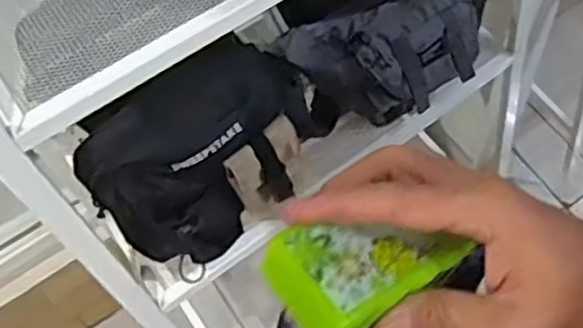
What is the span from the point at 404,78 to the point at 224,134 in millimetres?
241

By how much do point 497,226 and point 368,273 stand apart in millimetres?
59

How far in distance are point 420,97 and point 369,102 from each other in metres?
0.064

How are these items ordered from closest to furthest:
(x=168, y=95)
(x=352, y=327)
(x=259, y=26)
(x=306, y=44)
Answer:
(x=352, y=327)
(x=168, y=95)
(x=306, y=44)
(x=259, y=26)

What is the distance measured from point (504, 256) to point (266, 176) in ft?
1.537

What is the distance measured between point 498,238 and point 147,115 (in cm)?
48.0

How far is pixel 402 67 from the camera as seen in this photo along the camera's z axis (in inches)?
33.06

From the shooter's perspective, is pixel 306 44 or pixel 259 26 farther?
pixel 259 26

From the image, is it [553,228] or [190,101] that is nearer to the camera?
[553,228]

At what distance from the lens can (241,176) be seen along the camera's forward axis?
747 mm

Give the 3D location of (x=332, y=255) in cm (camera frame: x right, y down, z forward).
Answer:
(1.8, 3.7, 30.6)

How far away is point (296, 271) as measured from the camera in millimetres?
299

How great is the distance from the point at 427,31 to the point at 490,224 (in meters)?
0.569

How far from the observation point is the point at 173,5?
865mm

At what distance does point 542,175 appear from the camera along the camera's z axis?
5.097 ft

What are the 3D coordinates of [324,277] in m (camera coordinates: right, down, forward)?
(0.014, 0.045, 0.297)

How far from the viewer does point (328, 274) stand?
0.299 meters

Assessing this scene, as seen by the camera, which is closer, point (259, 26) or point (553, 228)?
point (553, 228)

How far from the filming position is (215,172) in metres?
0.738

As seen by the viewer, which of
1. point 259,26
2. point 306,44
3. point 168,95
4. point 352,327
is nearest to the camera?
point 352,327

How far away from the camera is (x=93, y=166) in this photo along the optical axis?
0.730 m

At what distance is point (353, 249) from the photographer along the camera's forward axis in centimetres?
31.2

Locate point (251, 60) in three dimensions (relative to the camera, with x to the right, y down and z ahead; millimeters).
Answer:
(-42, -111, 774)
